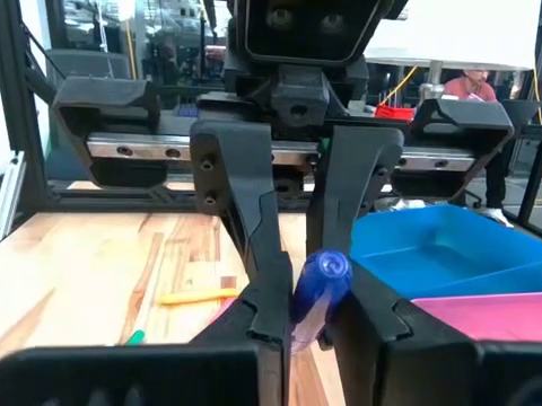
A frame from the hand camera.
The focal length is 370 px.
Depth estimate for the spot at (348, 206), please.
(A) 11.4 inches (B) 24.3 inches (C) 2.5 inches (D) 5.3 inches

(D) 5.3 inches

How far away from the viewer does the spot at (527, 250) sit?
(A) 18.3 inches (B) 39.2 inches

(A) 18.3 inches

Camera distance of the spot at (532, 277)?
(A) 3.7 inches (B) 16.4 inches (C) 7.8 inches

(B) 16.4 inches

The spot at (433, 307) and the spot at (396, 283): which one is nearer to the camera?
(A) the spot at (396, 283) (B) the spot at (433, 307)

(B) the spot at (433, 307)

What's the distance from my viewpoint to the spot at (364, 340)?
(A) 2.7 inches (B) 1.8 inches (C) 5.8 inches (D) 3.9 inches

(A) 2.7 inches

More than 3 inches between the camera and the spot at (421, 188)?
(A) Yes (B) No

(A) Yes

